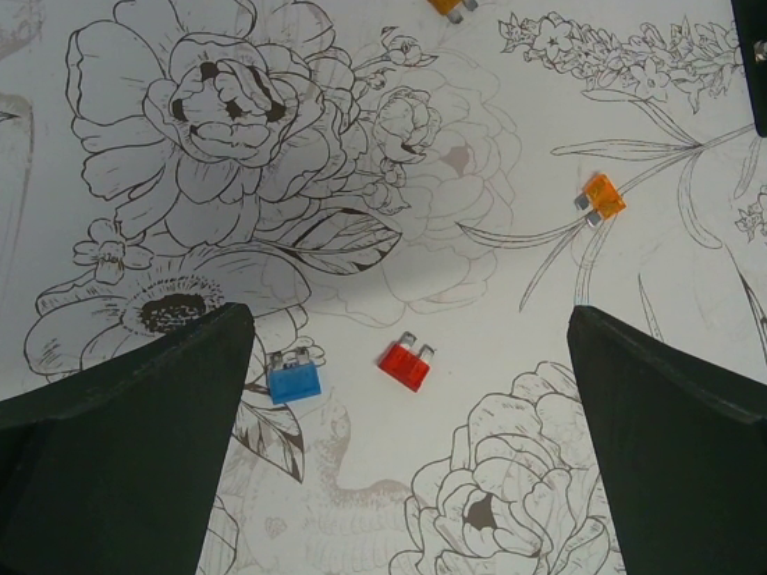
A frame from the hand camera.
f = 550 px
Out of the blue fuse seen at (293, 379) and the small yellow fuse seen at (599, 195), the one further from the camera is the small yellow fuse.
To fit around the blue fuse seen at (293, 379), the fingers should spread 1.9 centimeters.
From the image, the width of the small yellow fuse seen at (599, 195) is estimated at 1.7 centimeters.
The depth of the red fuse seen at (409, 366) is 22.6 centimeters.
